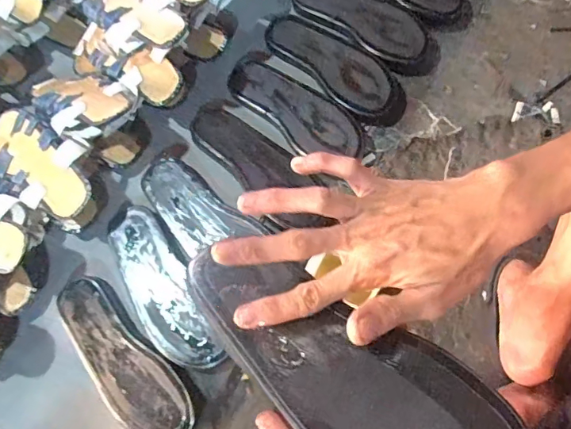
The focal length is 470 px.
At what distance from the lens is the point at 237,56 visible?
807 mm

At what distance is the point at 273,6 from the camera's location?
0.863 meters

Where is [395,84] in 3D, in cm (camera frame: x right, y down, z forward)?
(18.0, -21.1, 75.9)

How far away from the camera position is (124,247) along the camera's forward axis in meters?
0.691

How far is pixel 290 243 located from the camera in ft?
1.008

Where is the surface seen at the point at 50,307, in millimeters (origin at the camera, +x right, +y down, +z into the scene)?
(-329, 134, 717)

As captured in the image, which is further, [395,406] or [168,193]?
[168,193]

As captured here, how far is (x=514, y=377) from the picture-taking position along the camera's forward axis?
1.703ft

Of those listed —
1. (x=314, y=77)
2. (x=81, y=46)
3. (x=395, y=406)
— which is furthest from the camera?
(x=81, y=46)

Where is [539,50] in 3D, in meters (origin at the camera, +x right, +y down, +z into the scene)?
(0.424, -0.274, 0.751)

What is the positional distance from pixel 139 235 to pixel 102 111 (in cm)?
17.8

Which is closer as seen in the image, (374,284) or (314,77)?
(374,284)

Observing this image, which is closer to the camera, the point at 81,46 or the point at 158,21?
the point at 158,21

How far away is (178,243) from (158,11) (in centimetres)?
33.5

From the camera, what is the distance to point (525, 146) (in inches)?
27.14

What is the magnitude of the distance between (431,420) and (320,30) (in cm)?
70.8

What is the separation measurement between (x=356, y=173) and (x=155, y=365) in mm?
441

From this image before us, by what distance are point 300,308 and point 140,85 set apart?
0.550 meters

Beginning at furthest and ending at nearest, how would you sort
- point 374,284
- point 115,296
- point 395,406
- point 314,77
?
point 314,77 → point 115,296 → point 374,284 → point 395,406

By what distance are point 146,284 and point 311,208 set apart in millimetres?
425

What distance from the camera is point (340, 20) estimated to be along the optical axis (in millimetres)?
808

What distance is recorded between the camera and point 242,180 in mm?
707

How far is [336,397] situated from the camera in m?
0.271
